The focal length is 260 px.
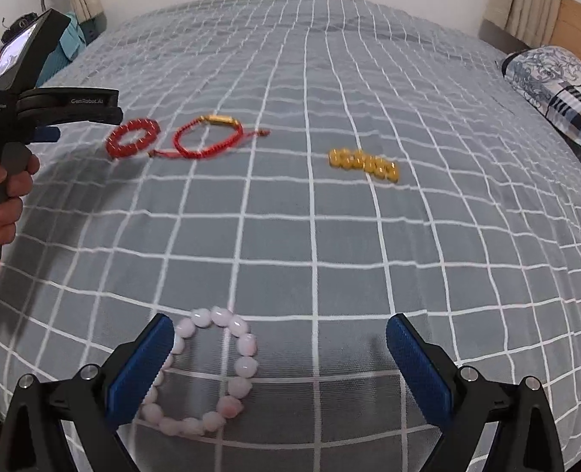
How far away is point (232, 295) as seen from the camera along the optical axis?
0.152 m

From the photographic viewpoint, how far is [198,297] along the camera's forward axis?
15.1 cm

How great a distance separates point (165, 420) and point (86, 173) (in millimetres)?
249

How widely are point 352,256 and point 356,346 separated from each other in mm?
60

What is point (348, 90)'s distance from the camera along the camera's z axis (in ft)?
1.021

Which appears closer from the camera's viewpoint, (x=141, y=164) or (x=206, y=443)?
(x=206, y=443)

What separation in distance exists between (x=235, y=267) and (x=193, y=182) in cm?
8.8

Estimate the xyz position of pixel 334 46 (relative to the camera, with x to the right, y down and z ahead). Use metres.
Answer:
(0.102, -0.433, 0.485)

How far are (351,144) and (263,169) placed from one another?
90mm

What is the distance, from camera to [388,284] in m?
0.160

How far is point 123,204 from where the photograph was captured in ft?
0.630

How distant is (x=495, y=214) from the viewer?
19.9 cm

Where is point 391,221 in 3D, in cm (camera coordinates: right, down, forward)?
(7.6, -1.1, 18.7)

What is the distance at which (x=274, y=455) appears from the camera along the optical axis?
97 millimetres

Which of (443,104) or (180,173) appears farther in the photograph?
(443,104)

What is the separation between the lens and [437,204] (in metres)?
0.199

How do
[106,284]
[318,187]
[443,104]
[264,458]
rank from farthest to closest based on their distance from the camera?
[443,104]
[318,187]
[106,284]
[264,458]
